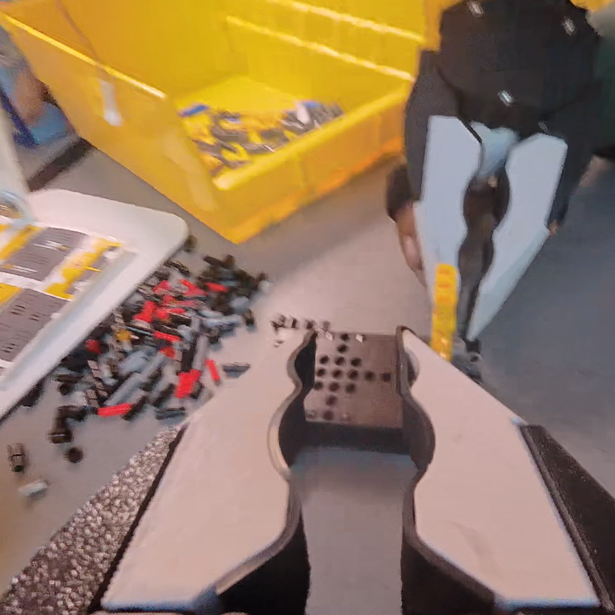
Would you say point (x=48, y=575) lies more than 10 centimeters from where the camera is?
no
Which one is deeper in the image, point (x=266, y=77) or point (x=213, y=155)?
point (x=266, y=77)
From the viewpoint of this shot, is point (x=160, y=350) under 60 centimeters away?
yes
